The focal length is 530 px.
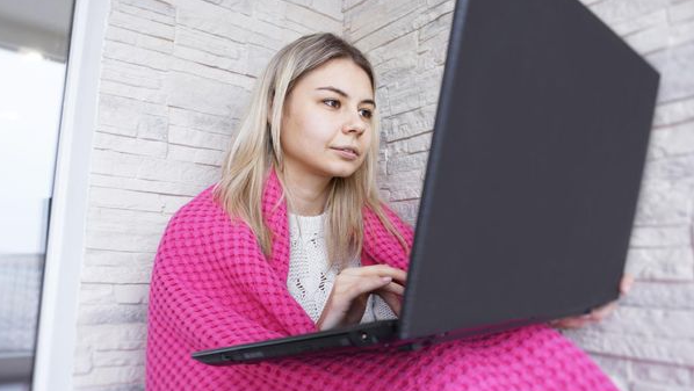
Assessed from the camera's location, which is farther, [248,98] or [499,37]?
[248,98]

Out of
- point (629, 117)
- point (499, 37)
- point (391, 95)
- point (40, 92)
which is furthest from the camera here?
point (391, 95)

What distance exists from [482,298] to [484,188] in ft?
0.32

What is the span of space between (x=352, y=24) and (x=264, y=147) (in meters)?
0.51

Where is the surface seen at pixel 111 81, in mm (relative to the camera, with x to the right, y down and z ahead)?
(-467, -226, 1060)

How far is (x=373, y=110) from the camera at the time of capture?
1125 millimetres

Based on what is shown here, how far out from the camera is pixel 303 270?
41.1 inches

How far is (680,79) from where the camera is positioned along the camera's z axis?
26.9 inches

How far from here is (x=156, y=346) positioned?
2.92 ft

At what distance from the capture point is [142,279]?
41.4 inches

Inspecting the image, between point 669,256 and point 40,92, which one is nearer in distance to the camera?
point 669,256

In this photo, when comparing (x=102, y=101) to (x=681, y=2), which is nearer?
(x=681, y=2)

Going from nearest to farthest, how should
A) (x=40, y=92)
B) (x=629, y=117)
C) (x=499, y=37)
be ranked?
(x=499, y=37) < (x=629, y=117) < (x=40, y=92)

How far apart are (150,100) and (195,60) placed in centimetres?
15

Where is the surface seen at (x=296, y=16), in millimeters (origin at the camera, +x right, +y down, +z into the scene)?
(-130, -460, 1369)

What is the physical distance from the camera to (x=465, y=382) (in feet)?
1.85

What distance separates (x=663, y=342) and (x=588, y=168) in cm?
27

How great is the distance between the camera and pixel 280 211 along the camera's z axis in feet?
3.28

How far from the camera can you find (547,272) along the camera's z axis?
54 centimetres

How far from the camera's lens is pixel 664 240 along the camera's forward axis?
2.25ft

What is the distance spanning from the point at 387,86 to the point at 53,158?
71 cm

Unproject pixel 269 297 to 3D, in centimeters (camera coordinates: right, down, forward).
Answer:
(-12, 16, 82)

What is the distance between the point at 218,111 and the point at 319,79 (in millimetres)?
276
